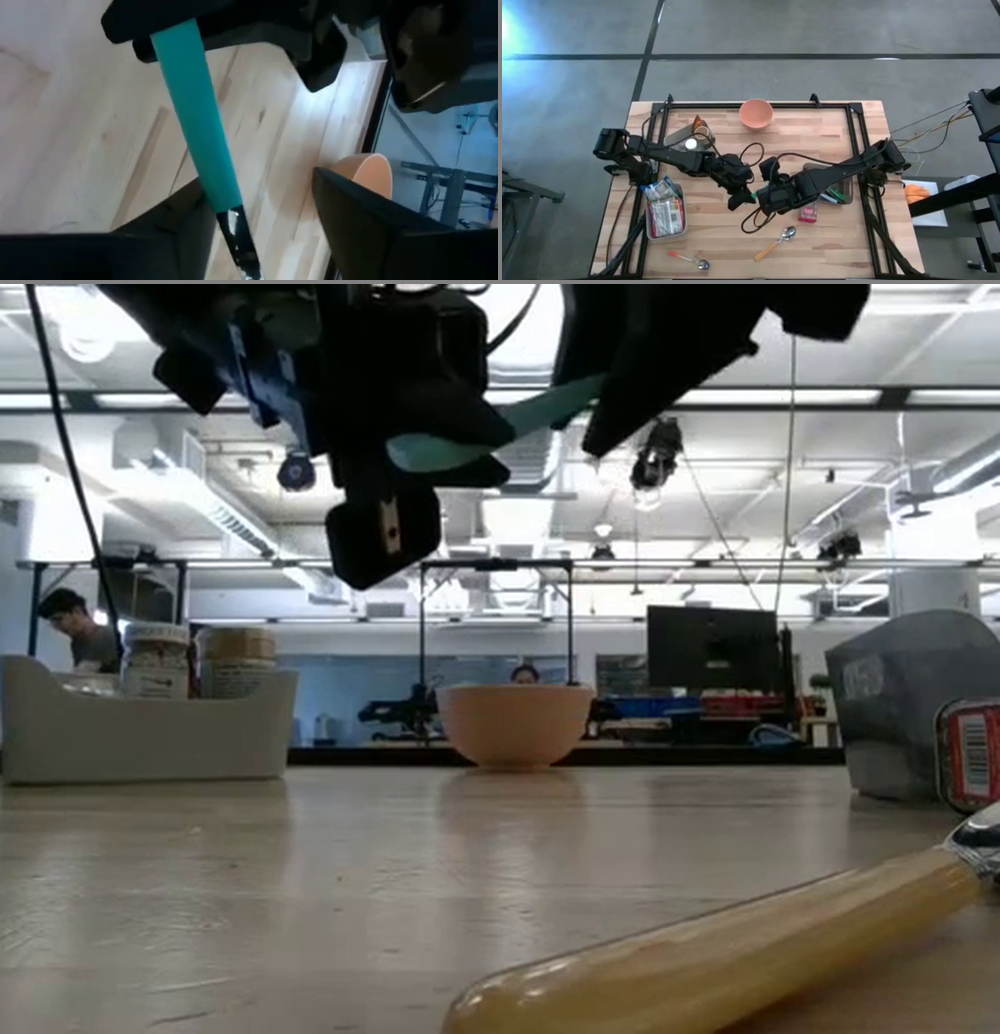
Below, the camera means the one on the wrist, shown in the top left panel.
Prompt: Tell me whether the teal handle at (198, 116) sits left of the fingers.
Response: Yes

